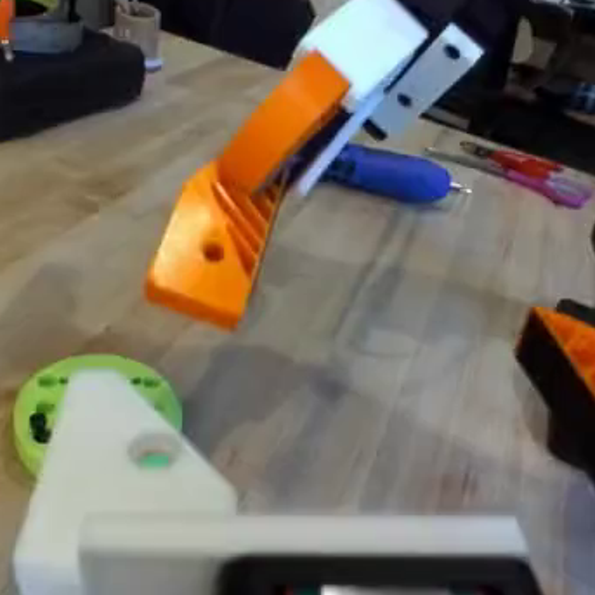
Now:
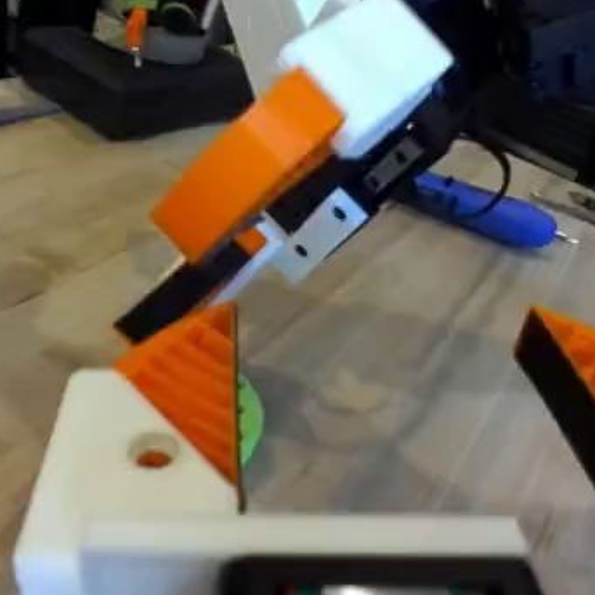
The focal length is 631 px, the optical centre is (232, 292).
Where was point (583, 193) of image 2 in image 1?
[474, 142]
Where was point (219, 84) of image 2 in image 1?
[100, 71]
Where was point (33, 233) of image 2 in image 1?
out of view
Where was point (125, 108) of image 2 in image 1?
[3, 106]
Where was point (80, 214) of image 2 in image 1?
out of view
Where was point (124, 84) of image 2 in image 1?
out of view
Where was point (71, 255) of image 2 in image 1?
out of view
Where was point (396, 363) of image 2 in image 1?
[312, 334]
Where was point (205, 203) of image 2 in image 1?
moved
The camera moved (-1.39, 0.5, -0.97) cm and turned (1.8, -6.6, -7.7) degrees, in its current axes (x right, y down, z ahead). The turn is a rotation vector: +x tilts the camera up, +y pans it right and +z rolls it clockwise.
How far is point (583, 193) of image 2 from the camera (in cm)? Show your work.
Match in image 1: (474, 142)
Lens distortion: small
Without the rotation = (474, 142) rotated by (-1.8, 6.6, 7.7) degrees = (577, 195)
Parallax in x = 577 - 583 = -6 px, too small to triangulate
Estimated depth ≈ 83.3 cm
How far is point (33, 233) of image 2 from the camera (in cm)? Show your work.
Match in image 1: out of view, so can't triangulate
Estimated depth ≈ 47.9 cm
